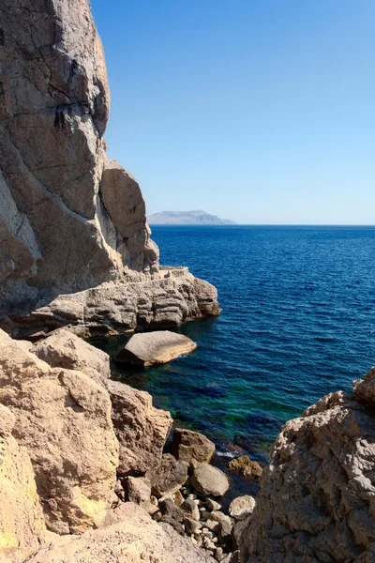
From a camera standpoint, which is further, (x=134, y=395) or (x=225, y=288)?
(x=225, y=288)

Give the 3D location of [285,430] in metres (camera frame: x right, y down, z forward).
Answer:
(1.87, 2.84, 7.97)

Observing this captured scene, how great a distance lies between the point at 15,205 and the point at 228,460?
983 inches

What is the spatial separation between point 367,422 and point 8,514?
6.26 metres

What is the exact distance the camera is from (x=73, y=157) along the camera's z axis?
1325 inches

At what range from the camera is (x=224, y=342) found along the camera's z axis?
37.2 meters

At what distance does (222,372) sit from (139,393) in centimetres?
1447

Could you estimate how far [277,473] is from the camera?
7.32m

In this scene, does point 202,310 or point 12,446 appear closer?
point 12,446

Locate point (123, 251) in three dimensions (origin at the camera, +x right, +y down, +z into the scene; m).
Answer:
(-6.38, -3.03, 41.47)

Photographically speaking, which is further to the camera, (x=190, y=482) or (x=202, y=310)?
(x=202, y=310)

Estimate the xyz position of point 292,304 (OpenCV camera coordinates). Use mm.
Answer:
(12760, 2779, 50500)

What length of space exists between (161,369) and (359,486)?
84.3 ft

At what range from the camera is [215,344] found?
36.6 metres

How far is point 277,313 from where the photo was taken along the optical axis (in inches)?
1806

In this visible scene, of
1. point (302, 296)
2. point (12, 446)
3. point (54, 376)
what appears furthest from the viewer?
point (302, 296)

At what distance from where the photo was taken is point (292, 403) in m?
26.0

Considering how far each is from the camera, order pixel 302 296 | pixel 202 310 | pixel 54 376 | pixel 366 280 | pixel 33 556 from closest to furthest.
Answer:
pixel 33 556 < pixel 54 376 < pixel 202 310 < pixel 302 296 < pixel 366 280

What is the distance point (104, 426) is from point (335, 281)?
208ft

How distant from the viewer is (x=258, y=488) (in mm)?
18375

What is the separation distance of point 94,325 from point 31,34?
75.4 feet

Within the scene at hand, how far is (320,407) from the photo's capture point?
8.28 m

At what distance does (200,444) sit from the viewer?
20.3 m
